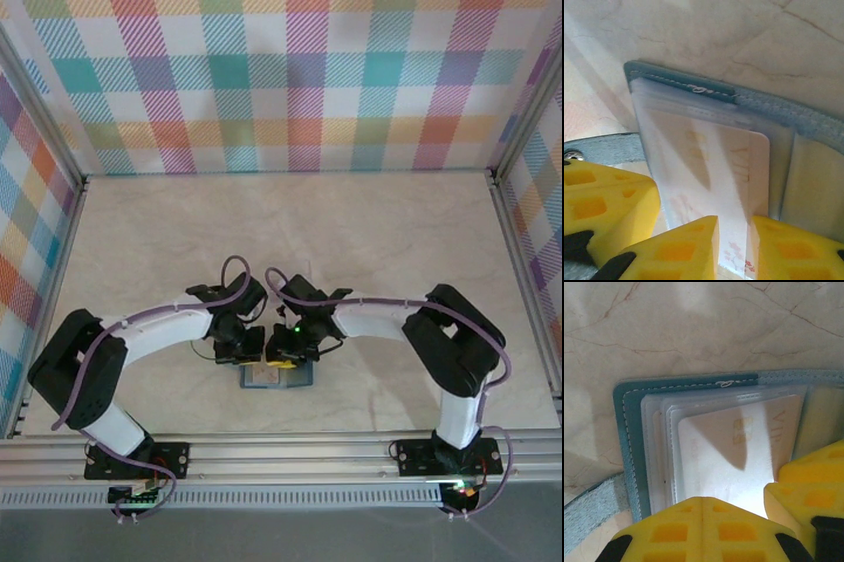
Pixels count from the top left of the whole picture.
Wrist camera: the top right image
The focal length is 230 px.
To line the gripper up with the credit card at (723, 175), it should move 0 centimeters left and 2 centimeters up.
Measured from the camera, the credit card at (723, 175) is 9 centimeters away.
